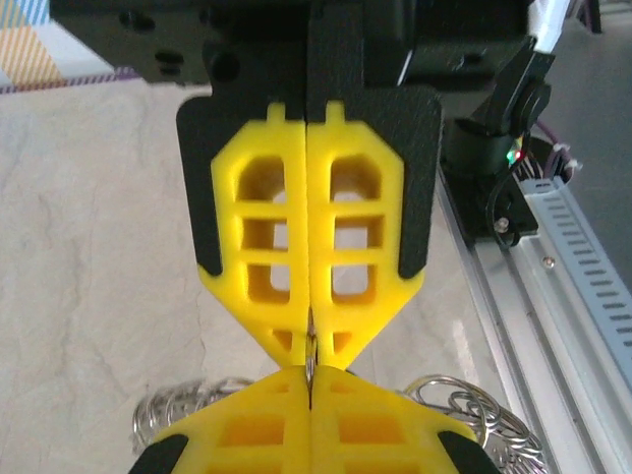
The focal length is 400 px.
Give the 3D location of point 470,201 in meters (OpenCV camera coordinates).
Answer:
(0.153, -0.035, 0.398)

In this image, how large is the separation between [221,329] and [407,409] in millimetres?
299

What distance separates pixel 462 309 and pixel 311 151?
0.303 meters

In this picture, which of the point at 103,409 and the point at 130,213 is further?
the point at 130,213

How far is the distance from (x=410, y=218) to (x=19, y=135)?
2.131ft

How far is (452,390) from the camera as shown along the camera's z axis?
1.001 feet

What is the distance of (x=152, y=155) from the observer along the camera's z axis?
0.497 metres

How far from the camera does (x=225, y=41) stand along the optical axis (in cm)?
8.3

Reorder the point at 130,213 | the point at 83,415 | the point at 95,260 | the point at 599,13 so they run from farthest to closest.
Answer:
1. the point at 599,13
2. the point at 130,213
3. the point at 95,260
4. the point at 83,415

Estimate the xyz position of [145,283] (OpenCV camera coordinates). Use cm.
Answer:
(-16.6, 4.5, 38.3)

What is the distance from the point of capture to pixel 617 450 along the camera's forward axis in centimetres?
27.3

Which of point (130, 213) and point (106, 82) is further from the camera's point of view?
point (106, 82)

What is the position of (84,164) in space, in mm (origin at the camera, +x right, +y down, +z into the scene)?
(-293, -92, 498)

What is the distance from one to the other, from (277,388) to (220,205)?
0.039m

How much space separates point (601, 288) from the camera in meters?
0.344

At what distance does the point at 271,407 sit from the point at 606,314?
0.359 meters

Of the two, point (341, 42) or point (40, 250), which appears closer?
point (341, 42)

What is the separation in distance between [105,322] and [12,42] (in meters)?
0.531

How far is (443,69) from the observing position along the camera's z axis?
104 millimetres

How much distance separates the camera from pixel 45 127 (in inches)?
21.76

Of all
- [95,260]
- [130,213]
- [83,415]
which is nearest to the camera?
[83,415]

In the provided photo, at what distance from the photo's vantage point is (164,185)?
18.24 inches

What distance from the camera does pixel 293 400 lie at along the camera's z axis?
2.92 inches
